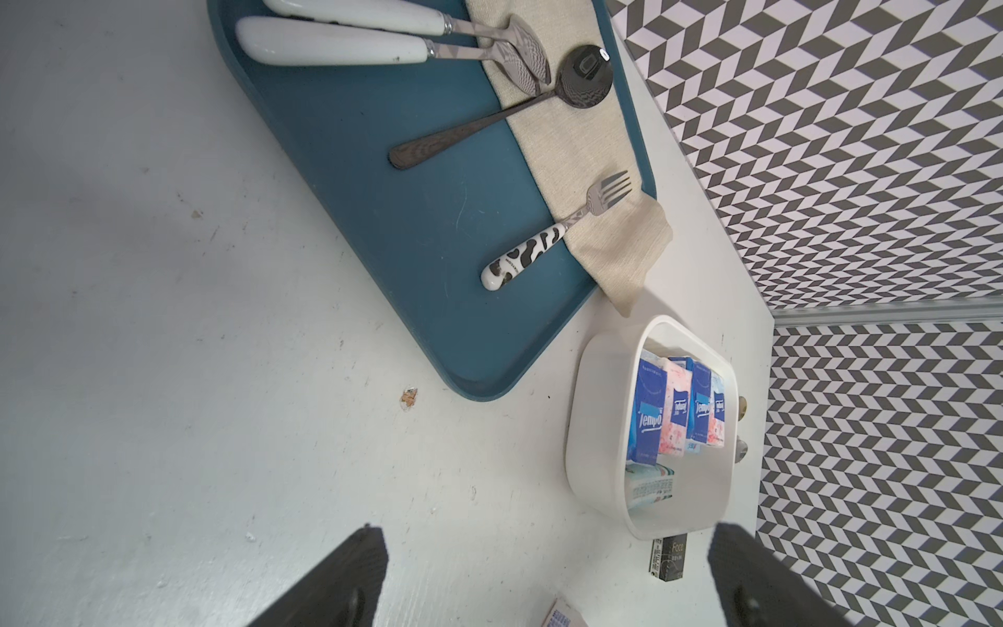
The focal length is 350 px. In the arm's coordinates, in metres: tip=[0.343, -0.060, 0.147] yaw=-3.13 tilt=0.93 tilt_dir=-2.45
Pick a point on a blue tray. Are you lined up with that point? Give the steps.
Blue tray: at (426, 220)
Going straight down, the gripper lands at: (347, 444)
Error right in the image ≈ 0.039 m
Error up in the image ≈ 0.121 m
Image right, in the arm's axes = (cos(yaw), sin(yaw)) = (cos(-3.13), sin(-3.13)) = (-1.000, -0.012)
Image up, in the arm's axes = (-sin(yaw), cos(yaw)) = (0.012, -1.000)
Move = error right · image right + error up · image up = 0.039 · (-1.000, -0.012) + 0.121 · (0.012, -1.000) = (-0.038, -0.121) m
Goal = tip + move = (0.343, -0.060) + (-0.038, -0.121) = (0.305, -0.181) m
Length of the move = √((-0.038)² + (-0.121)²) = 0.127 m
Lined up (within 0.02 m)? 0.127 ≥ 0.02, so no
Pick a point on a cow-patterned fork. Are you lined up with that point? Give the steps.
Cow-patterned fork: at (611, 190)
Going straight down, the gripper lands at: (347, 444)
Error right in the image ≈ 0.212 m
Error up in the image ≈ 0.185 m
Image right, in the arm's axes = (cos(yaw), sin(yaw)) = (cos(-3.13), sin(-3.13)) = (-1.000, -0.012)
Image up, in the arm's axes = (-sin(yaw), cos(yaw)) = (0.012, -1.000)
Move = error right · image right + error up · image up = 0.212 · (-1.000, -0.012) + 0.185 · (0.012, -1.000) = (-0.210, -0.188) m
Goal = tip + move = (0.343, -0.060) + (-0.210, -0.188) = (0.133, -0.248) m
Length of the move = √((-0.210)² + (-0.188)²) = 0.282 m
Lined up (within 0.02 m)? 0.282 ≥ 0.02, so no
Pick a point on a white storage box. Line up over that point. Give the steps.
White storage box: at (593, 488)
Going straight down, the gripper lands at: (347, 444)
Error right in the image ≈ 0.167 m
Error up in the image ≈ -0.053 m
Image right, in the arm's axes = (cos(yaw), sin(yaw)) = (cos(-3.13), sin(-3.13)) = (-1.000, -0.012)
Image up, in the arm's axes = (-sin(yaw), cos(yaw)) = (0.012, -1.000)
Move = error right · image right + error up · image up = 0.167 · (-1.000, -0.012) + (-0.053) · (0.012, -1.000) = (-0.168, 0.051) m
Goal = tip + move = (0.343, -0.060) + (-0.168, 0.051) = (0.175, -0.009) m
Length of the move = √((-0.168)² + 0.051²) = 0.176 m
Lined up already (within 0.02 m)? 0.176 ≥ 0.02, so no
